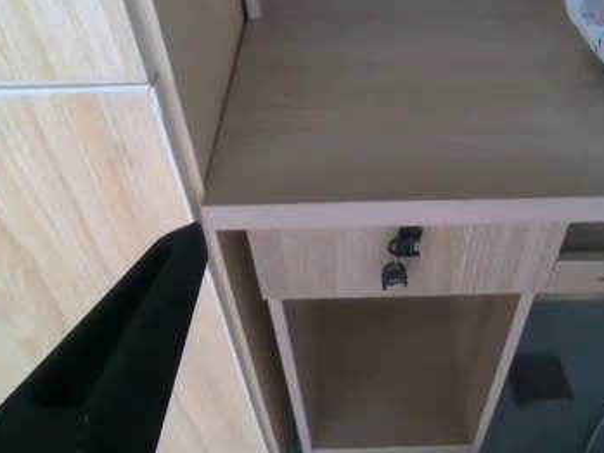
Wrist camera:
1. What's the straight distance from the keyed drawer near [412, 265] over to the surface at [596, 365]? No need to be exact.
Approx. 0.75 m.
2. Need depth of the keyed drawer near [412, 265] from the camera. No need to be exact.
Approx. 0.53 m.
3. Of the two, the surface at [336, 127] and the surface at [61, 369], which is closest to the camera?
The surface at [61, 369].
4. distance camera the surface at [596, 365]
No need to be exact.
Approx. 1.05 m.
5. Where along the depth axis is the surface at [436, 329], counting from the camera? No need to be exact.
Approx. 1.03 m.
6. Tell me the distance from the camera to the surface at [461, 211]. No need to be exact.
Approx. 0.47 m.
7. what is distance of the surface at [591, 358] to the camera
No need to be exact.
Approx. 1.06 m.
8. Between the surface at [168, 118] and the surface at [461, 211], what's the distance? No need to be exact.
Approx. 0.24 m.
